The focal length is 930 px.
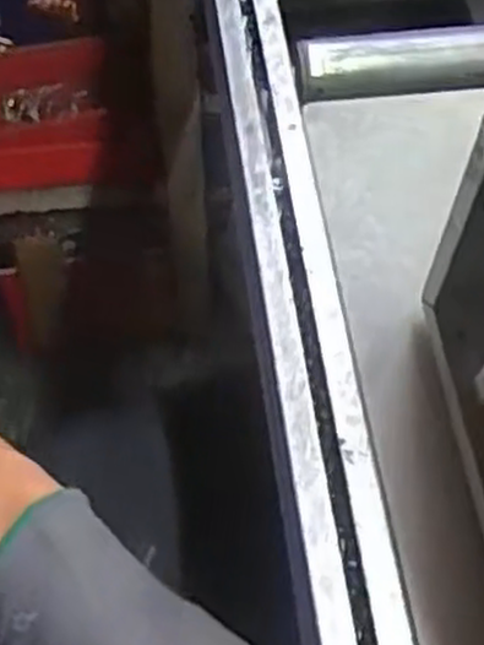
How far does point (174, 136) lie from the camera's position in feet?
3.00

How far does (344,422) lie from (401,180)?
149mm

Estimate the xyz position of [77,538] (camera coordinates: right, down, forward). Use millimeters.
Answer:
(-64, 83, 378)

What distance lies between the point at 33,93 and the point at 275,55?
486mm

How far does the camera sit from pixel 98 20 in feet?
3.23

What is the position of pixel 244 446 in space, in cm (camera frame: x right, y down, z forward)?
(0.4, 15.7, 123.6)

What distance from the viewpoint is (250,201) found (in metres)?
0.52

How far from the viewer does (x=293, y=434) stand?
455 millimetres

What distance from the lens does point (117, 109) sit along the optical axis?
969 millimetres

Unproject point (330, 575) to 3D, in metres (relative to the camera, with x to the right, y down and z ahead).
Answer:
(0.039, 0.109, 0.422)

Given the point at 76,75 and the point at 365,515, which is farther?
the point at 76,75

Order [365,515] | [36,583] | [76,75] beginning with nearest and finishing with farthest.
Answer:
[36,583]
[365,515]
[76,75]

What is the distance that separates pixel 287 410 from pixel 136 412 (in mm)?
811

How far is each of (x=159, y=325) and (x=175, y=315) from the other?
2.8 cm

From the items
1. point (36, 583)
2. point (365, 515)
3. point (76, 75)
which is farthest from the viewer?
point (76, 75)

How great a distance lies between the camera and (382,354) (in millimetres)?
479

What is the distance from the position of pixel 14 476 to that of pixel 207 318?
785 millimetres

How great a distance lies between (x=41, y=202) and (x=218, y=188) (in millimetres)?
196

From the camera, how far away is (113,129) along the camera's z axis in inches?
38.10

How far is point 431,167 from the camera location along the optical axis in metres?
0.52

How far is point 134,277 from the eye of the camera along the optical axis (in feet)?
3.88
